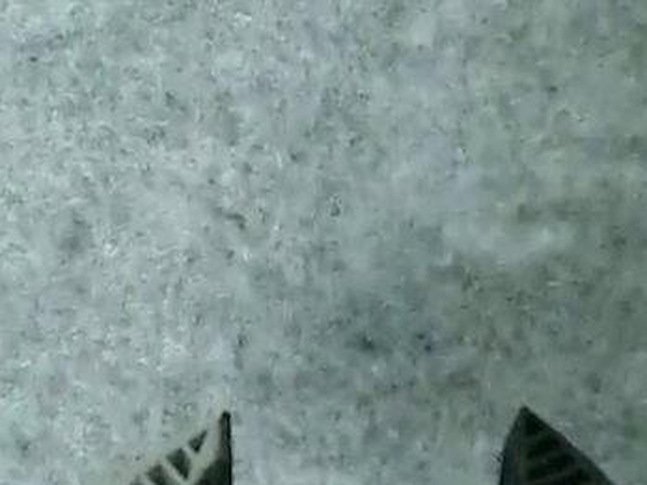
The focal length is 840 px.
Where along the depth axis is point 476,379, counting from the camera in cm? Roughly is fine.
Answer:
16 cm
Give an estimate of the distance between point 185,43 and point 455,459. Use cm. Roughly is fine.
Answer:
9 cm
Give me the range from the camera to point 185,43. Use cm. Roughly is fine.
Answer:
16 cm
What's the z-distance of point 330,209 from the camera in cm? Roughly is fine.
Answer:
16 cm
